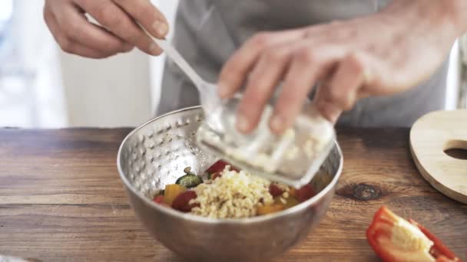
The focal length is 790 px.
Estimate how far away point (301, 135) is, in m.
0.68
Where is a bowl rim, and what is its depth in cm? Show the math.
Position in the image: (210, 219)
Opposite edges: (118, 171), (319, 199)
Size in the image = sqrt((319 - 118)**2 + (199 - 171)**2) = 203 px
Real size ~ 18.0 cm
Distance = focal length * real size / size in the image = 790 * 18.0 / 203 = 70.0 cm
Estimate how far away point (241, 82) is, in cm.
68.5
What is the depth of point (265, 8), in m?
0.97
